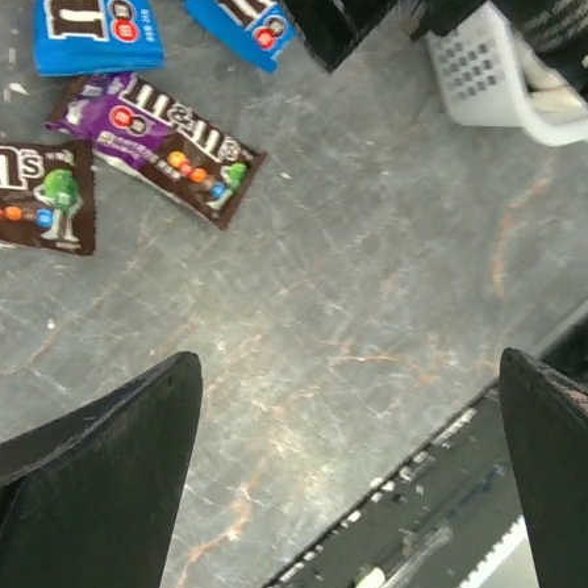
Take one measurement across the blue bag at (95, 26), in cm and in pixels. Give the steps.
Real span ≈ 5.9 cm
Edges: (36, 26), (155, 26)
Span in pixels = 155 - 36 = 119 px
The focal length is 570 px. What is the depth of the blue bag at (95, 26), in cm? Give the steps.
Depth = focal length · real span / span in pixels = 570 · 5.9 / 119 = 28.3 cm
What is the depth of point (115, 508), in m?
0.095
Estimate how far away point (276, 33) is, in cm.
35.2
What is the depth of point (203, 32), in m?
0.352
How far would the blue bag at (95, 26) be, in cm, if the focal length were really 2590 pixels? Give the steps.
Depth = focal length · real span / span in pixels = 2590 · 5.9 / 119 = 128.4 cm
